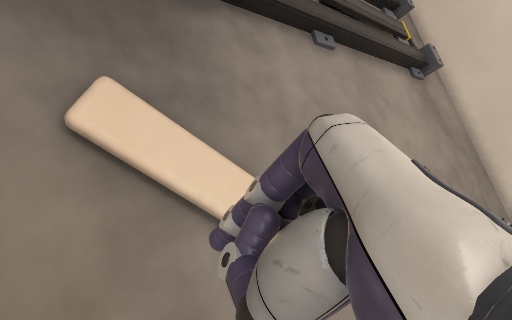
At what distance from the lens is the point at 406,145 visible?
74.3cm

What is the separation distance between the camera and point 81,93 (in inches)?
13.20

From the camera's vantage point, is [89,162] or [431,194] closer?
[431,194]

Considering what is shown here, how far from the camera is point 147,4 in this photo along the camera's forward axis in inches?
17.24

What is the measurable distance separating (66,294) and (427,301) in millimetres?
277

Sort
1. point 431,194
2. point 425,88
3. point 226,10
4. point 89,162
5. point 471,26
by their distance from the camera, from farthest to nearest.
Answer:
point 471,26, point 425,88, point 226,10, point 89,162, point 431,194

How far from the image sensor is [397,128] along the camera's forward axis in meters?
0.749

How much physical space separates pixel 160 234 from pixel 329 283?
0.261m

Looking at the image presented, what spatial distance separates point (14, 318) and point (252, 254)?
0.668 ft

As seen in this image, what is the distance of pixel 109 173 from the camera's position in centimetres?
32.1

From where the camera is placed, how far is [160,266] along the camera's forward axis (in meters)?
0.315

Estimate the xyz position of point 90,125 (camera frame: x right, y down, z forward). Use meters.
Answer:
(-0.149, -0.031, 0.306)

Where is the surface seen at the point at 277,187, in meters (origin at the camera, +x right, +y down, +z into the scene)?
(0.010, 0.013, 0.156)

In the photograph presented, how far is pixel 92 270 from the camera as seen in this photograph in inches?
11.03

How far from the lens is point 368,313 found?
0.079 metres

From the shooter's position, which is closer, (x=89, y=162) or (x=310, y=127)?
(x=310, y=127)

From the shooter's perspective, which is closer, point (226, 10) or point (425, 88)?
point (226, 10)

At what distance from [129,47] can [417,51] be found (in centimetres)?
81.2

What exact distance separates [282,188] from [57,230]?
0.216 meters

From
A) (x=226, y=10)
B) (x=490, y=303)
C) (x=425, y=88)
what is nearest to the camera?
(x=490, y=303)

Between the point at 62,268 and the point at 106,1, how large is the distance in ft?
0.994

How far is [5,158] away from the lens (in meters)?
0.274

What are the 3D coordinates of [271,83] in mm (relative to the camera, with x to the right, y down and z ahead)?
(24, -120, 533)
